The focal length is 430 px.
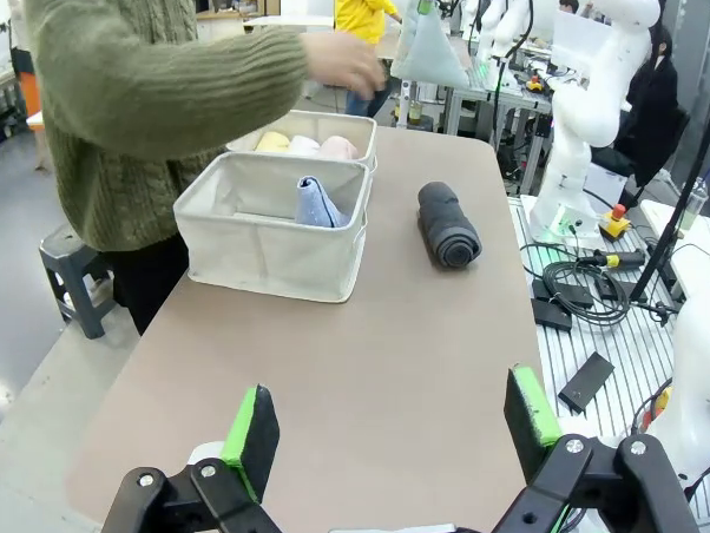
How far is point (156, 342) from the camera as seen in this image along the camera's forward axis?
1.896ft

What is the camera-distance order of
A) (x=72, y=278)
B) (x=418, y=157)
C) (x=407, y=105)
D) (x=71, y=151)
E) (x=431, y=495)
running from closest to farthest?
1. (x=431, y=495)
2. (x=71, y=151)
3. (x=418, y=157)
4. (x=72, y=278)
5. (x=407, y=105)

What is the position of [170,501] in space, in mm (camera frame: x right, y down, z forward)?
(-43, 56, 84)

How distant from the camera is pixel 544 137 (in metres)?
2.450

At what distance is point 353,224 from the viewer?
599 mm

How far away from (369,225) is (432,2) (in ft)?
1.535

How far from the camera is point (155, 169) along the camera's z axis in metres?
0.666

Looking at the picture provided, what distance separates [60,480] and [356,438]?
1315 millimetres

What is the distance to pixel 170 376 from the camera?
537 millimetres

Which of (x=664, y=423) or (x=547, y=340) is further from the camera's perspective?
(x=547, y=340)

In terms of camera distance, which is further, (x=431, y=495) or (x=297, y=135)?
(x=297, y=135)

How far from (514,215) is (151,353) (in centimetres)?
100.7

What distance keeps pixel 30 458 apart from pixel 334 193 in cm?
148.2

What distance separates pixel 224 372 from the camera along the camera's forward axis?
1.816 ft

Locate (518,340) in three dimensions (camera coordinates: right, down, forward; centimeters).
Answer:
(25.4, 11.4, 62.6)

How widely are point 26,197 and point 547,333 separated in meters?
3.471

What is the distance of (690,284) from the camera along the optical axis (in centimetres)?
85.8

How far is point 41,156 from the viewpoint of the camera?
281.8cm

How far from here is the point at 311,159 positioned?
751mm

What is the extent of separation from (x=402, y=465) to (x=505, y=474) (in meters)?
0.128

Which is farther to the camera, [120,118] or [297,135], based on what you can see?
[297,135]

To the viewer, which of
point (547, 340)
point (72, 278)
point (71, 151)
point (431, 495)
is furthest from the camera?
point (72, 278)

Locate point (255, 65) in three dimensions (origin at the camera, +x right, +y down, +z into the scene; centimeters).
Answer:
(-10.4, -21.1, 40.6)
